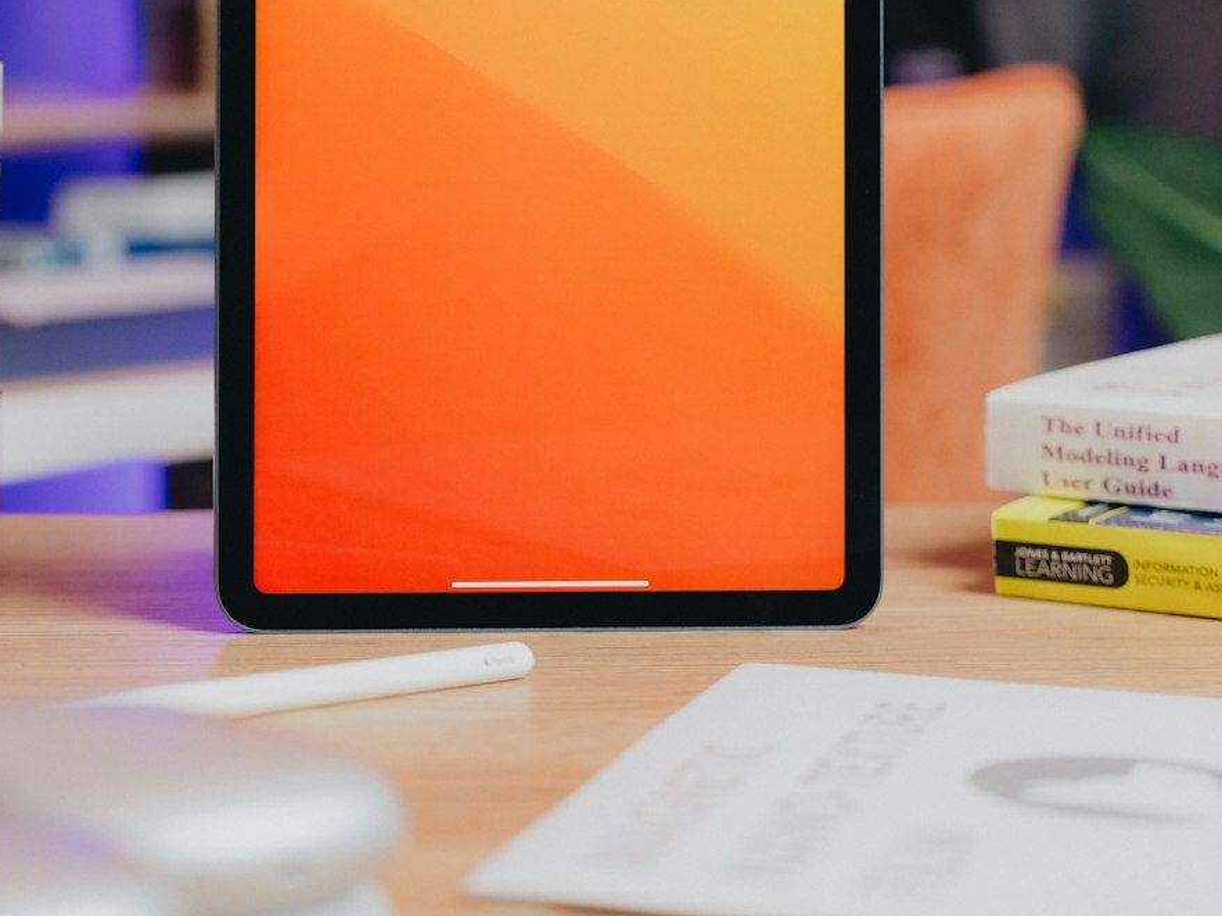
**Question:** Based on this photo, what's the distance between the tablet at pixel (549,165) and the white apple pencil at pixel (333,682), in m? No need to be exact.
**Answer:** 0.16 m

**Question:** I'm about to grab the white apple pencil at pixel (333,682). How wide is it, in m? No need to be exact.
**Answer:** 0.01 m

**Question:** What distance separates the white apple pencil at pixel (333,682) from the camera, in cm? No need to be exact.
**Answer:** 78 cm

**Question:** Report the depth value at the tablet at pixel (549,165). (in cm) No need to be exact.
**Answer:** 86 cm

